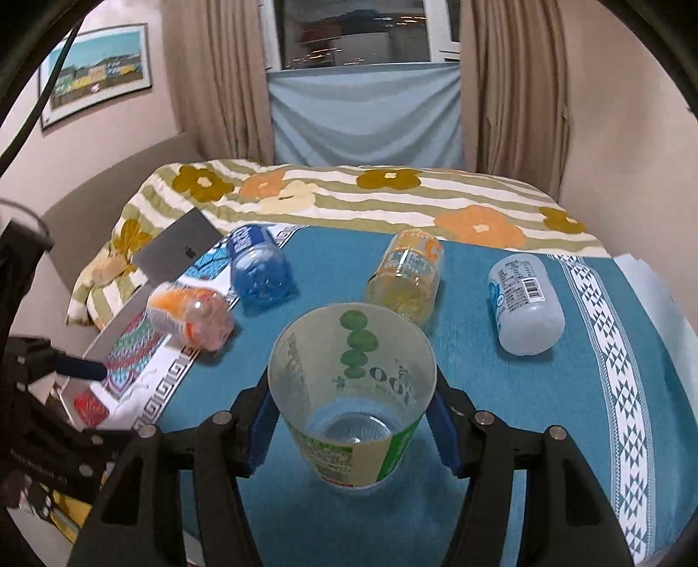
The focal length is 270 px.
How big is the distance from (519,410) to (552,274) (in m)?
0.207

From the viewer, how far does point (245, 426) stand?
7.1cm

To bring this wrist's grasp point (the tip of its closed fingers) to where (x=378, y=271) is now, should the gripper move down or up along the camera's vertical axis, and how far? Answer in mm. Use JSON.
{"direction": "up", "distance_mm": 57}

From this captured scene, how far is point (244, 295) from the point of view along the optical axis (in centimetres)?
25.7

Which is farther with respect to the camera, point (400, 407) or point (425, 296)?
point (425, 296)

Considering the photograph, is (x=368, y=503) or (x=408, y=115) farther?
(x=408, y=115)

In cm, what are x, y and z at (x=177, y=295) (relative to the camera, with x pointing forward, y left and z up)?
(21.2, 15.9, 0.3)

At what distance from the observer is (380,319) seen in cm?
11.4

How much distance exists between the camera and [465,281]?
277 millimetres

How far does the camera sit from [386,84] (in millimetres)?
1081

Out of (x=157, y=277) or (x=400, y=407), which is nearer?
(x=400, y=407)

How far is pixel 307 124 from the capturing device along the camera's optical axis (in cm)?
130.1

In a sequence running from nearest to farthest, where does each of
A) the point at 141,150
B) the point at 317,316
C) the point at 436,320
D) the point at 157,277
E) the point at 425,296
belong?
the point at 317,316, the point at 425,296, the point at 436,320, the point at 157,277, the point at 141,150

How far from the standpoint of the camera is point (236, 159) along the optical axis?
1.326 m

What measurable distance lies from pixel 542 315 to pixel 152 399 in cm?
34.5

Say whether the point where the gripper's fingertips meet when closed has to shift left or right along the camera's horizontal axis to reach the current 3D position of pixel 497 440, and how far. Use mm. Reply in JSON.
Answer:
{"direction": "right", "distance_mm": 42}

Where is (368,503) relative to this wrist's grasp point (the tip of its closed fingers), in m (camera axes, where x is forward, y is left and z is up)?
(0.002, -0.011, -0.092)

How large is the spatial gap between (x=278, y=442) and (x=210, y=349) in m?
0.109

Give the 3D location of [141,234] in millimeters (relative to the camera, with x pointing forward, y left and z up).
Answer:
(775, 790, 242)

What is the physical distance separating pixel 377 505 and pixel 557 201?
153.5cm

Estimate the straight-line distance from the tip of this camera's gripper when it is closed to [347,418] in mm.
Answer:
41

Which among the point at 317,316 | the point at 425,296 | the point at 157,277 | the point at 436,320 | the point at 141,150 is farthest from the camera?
the point at 141,150

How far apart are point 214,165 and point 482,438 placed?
1.523 meters

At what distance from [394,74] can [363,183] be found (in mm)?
755

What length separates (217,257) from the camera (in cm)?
36.5

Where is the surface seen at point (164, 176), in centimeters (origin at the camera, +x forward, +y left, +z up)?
(90.6, 83.4, 54.5)

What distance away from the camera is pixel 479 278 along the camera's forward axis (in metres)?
0.279
